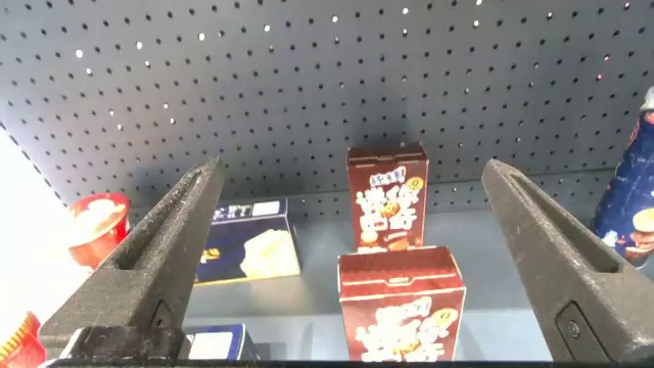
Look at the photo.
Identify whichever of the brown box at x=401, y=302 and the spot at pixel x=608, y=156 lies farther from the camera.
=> The spot at pixel x=608, y=156
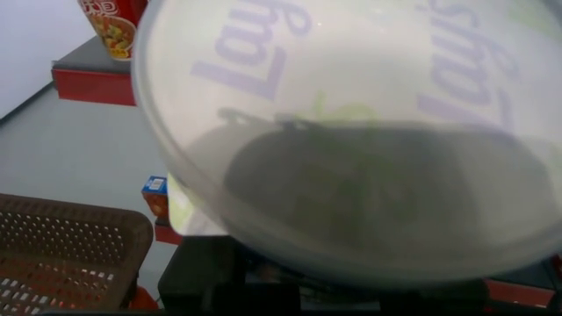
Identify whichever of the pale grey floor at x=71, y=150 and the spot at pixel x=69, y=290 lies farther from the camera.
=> The pale grey floor at x=71, y=150
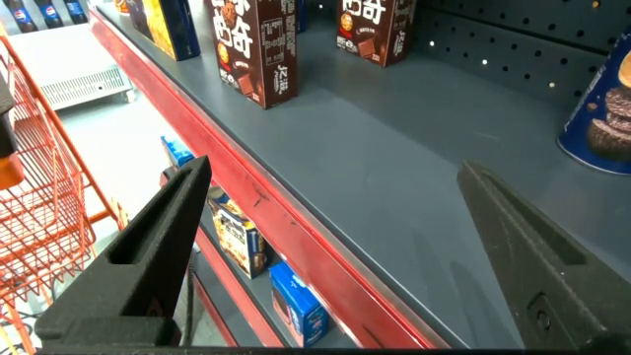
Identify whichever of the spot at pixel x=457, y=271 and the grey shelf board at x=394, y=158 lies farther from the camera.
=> The grey shelf board at x=394, y=158
